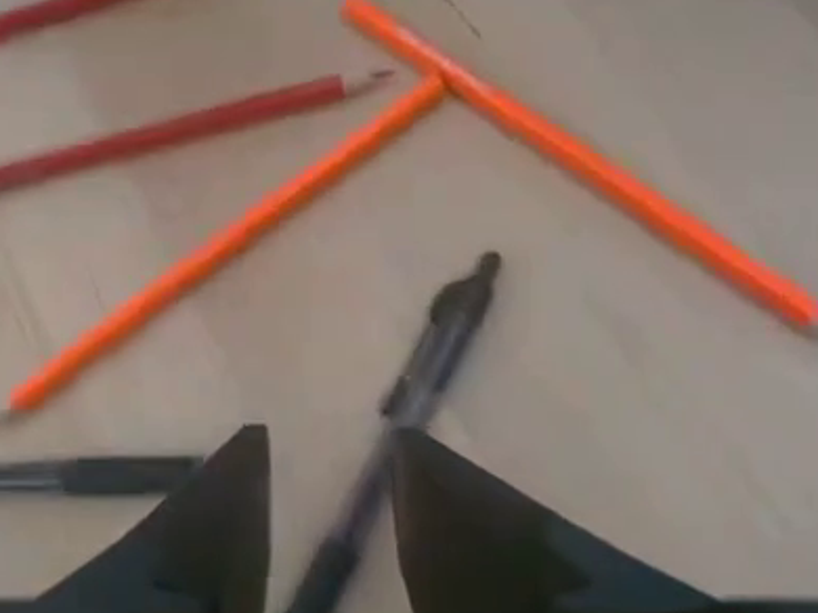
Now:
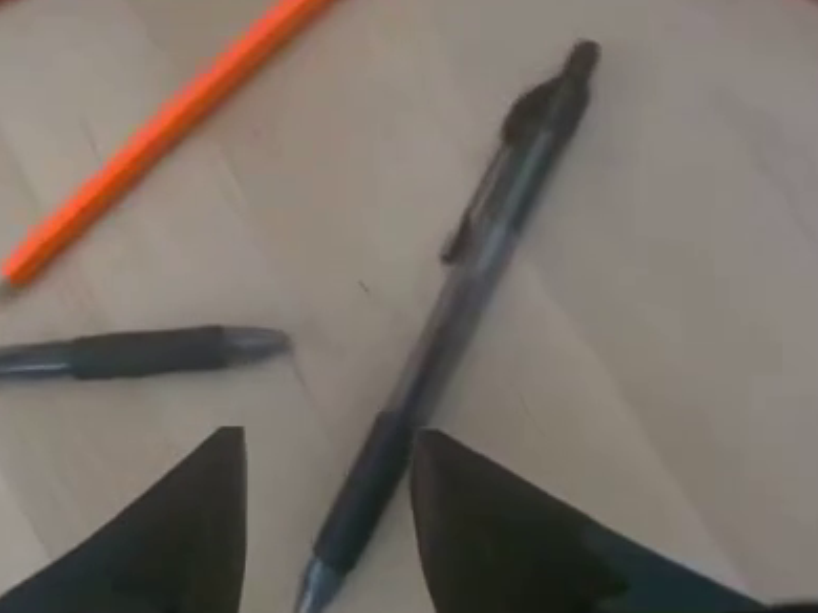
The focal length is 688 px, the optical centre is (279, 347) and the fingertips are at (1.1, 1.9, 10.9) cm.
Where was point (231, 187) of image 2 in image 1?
[210, 343]
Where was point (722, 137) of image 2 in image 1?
[593, 329]
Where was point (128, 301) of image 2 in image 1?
[115, 431]
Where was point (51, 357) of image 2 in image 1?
[44, 475]
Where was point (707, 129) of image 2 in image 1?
[582, 322]
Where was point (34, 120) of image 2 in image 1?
[53, 277]
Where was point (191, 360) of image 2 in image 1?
[167, 483]
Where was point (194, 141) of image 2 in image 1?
[182, 304]
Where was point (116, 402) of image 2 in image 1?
[97, 517]
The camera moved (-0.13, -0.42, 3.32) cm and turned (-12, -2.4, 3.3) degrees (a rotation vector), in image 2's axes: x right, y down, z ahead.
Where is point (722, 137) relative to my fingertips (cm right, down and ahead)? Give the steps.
Match in image 1: (593, 329)
Lens distortion: small
Without the rotation = (593, 329) rotated by (12, 2.4, -3.3) degrees = (633, 160)
Shift in x = 633 − 722 = -89 px
Pixels from centre = 633 − 279 = 354 px
Depth = (focal length × move right − pixels from centre × move ahead) ÷ shift = (688 × (-0.13) − 354 × 3.32) ÷ (-89) = (-89.44 − 1175.28) ÷ (-89) = -1264.72 ÷ (-89) = 14.2 cm
Right of the camera = (x − centre x) × depth ÷ focal length = (722 − 279) × 14.2 ÷ 688 = 9.1 cm
Down from the camera = (y − centre y) × depth ÷ focal length = (137 − 347) × 14.2 ÷ 688 = -4.3 cm
Offset = (right, down, depth) − fingertips = (9.1, -4.3, 14.2) − (1.1, 1.9, 10.9) = (8.0, -6.2, 3.3) cm
Would closing now pinch that exact spot? no
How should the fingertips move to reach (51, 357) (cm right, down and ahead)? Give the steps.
Match in image 1: (44, 475)
Lens distortion: small
Without the rotation = (44, 475) rotated by (12, 2.4, -3.3) degrees = (83, 341)
Shift in x = 83 − 51 = 32 px
Pixels from centre = 83 − 279 = -196 px
Depth = (focal length × move right − pixels from centre × move ahead) ÷ shift = (688 × (-0.13) − (-196) × 3.32) ÷ 32 = (-89.44 − (-650.72)) ÷ 32 = 561.28 ÷ 32 = 17.5 cm
Right of the camera = (x − centre x) × depth ÷ focal length = (51 − 279) × 17.5 ÷ 688 = -5.8 cm
Down from the camera = (y − centre y) × depth ÷ focal length = (357 − 347) × 17.5 ÷ 688 = 0.3 cm
Offset = (right, down, depth) − fingertips = (-5.8, 0.3, 17.5) − (1.1, 1.9, 10.9) = (-6.9, -1.6, 6.6) cm
Would closing now pinch that exact spot? no
